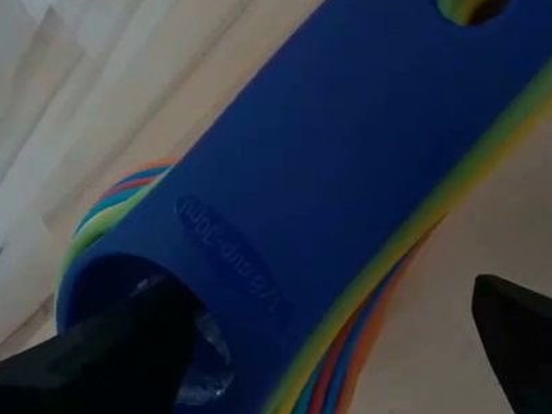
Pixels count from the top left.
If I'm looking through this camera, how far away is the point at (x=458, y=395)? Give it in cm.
13.7 centimetres
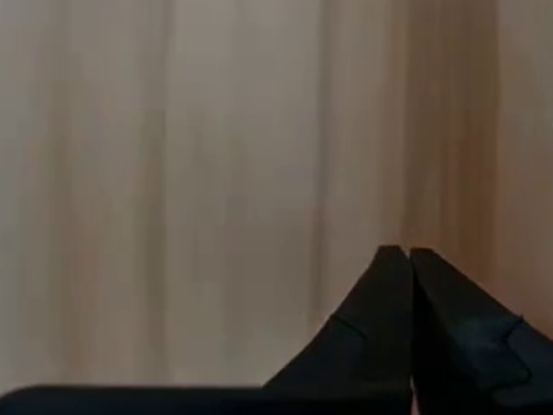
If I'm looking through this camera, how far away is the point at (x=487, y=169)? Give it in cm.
15.6 centimetres
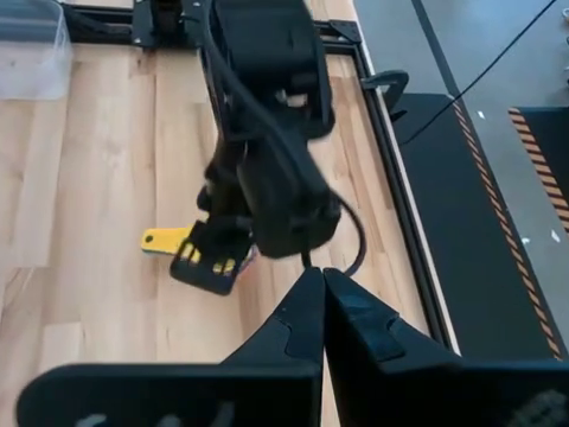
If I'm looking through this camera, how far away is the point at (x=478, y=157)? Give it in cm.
198.6 centimetres
